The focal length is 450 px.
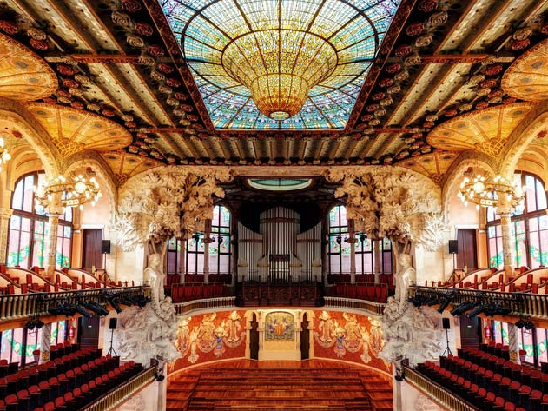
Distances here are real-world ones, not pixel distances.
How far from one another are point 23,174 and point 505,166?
17.7 m

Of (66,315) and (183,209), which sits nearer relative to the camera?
(66,315)

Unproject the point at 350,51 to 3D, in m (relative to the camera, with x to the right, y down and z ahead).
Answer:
(1.63, -3.28, 9.61)

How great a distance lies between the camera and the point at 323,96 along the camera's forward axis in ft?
40.4

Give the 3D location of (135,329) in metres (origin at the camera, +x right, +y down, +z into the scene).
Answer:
(-5.39, 4.86, 17.73)

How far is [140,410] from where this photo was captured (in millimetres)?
16242

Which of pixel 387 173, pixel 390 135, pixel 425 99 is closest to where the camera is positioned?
pixel 425 99

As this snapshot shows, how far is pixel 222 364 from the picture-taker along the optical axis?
23.6 metres

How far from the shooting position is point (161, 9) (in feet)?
25.4

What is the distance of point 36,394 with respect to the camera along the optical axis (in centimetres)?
1020

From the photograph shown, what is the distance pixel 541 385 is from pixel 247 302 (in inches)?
571

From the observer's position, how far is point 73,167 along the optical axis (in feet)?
49.5

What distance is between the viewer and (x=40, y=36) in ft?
27.8

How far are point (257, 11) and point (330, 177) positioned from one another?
1141 cm

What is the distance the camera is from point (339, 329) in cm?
2393

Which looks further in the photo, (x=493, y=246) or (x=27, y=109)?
(x=493, y=246)

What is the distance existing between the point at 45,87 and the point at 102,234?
9323 millimetres

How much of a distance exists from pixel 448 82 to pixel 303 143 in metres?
6.46

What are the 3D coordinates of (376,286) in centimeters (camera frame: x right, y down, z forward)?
(470, 370, 2062)

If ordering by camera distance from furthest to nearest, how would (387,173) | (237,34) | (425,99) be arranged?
(387,173) → (425,99) → (237,34)

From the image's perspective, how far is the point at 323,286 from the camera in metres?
24.5

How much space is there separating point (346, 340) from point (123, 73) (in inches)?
712
